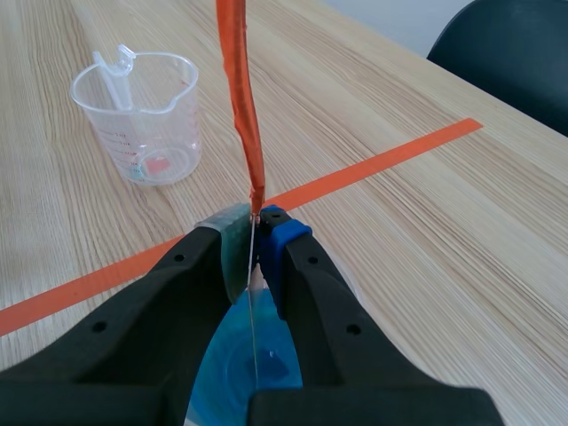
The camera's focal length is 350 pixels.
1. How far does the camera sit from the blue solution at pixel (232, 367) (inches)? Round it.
8
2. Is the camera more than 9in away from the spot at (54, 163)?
yep
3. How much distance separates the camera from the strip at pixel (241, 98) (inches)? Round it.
4
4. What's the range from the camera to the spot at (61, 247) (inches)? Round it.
10
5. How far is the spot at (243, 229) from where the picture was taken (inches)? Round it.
5
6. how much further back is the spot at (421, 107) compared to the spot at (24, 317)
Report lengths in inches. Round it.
7
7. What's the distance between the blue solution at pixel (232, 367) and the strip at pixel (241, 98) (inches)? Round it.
6
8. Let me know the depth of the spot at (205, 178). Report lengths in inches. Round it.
12
